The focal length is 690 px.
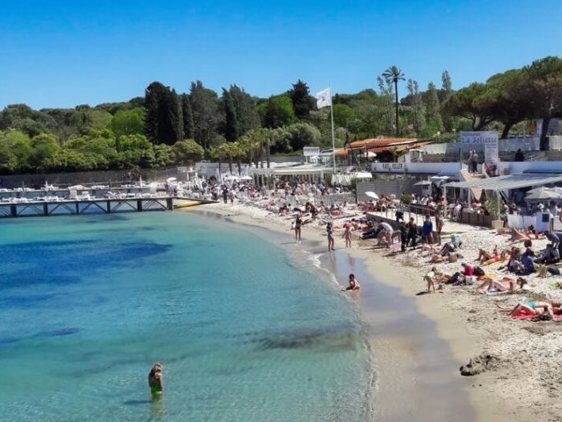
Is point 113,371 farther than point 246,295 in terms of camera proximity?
No

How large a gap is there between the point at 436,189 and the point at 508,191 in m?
8.76

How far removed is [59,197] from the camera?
2991 inches

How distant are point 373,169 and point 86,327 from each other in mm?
35213

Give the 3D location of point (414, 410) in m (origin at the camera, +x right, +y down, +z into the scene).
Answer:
(2.25, 3.36, 11.68)

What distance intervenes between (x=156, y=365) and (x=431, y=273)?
36.3 ft

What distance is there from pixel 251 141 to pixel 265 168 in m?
15.3

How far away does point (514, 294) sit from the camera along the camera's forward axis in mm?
18182

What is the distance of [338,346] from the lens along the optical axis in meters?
16.0

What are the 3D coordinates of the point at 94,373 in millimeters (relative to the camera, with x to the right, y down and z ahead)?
(-4096, 3565, 15210)

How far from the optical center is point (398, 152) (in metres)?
58.3

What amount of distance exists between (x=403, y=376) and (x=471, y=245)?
12.6 m

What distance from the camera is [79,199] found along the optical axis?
6563 centimetres

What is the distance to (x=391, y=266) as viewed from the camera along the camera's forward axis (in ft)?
82.2

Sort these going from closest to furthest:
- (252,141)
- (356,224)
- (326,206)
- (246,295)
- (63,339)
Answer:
(63,339) → (246,295) → (356,224) → (326,206) → (252,141)

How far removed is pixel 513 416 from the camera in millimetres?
10691

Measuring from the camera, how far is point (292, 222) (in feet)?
140

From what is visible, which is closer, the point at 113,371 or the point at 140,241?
the point at 113,371

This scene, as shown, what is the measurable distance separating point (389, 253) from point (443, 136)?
40061 millimetres

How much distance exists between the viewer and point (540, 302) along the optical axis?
16.3 meters

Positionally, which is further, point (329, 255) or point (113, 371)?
point (329, 255)

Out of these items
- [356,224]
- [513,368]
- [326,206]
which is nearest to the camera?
[513,368]

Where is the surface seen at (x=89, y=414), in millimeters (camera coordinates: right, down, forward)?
(-3530, 3743, 12786)
